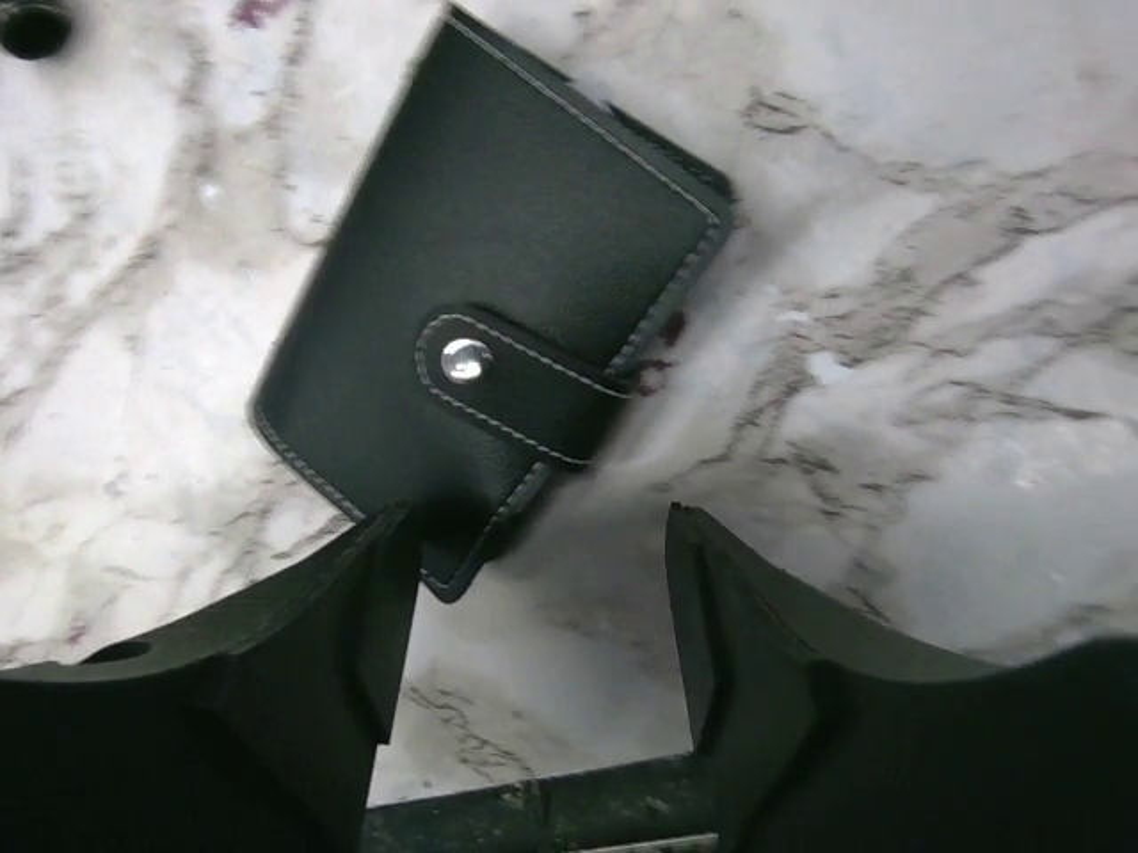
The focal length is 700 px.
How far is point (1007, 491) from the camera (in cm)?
13.1
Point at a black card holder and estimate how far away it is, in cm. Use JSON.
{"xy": [523, 239], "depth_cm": 13.4}
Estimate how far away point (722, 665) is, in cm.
10.6
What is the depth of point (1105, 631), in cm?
12.8
